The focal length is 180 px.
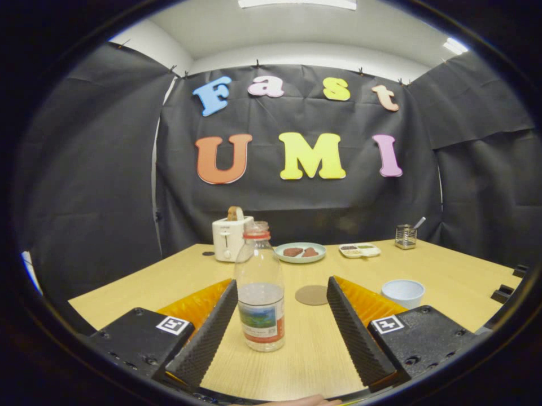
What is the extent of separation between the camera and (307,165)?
0.91 m

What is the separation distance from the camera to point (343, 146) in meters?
0.92

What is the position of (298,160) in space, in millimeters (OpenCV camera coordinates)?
(141, -252, 919)

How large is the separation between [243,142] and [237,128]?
113 mm

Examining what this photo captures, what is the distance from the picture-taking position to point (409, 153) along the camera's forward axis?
0.90 meters

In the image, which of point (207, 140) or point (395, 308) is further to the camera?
point (207, 140)

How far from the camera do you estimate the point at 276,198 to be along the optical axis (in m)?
0.90

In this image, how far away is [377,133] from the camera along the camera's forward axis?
915 mm

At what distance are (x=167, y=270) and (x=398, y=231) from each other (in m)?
0.92

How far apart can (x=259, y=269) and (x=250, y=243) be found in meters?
0.03

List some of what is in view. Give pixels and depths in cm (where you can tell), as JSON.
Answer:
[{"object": "plate", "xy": [300, 252], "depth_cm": 69.7}, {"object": "round brown coaster", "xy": [311, 295], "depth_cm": 36.6}, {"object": "wooden table", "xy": [457, 282]}, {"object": "pale blue cup", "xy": [402, 293]}, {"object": "clear plastic bottle", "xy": [259, 287]}, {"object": "small divided tray", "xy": [359, 250], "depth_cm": 64.1}]

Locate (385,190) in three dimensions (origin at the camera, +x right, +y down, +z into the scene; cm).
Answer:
(63.4, -8.8, 88.4)

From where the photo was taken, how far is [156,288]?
14.81 inches

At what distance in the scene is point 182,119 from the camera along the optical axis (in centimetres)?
93.8

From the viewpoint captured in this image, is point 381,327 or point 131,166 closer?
point 381,327

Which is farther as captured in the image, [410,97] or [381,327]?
[410,97]

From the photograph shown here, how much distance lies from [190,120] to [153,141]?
268mm

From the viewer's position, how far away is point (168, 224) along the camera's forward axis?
93.4cm
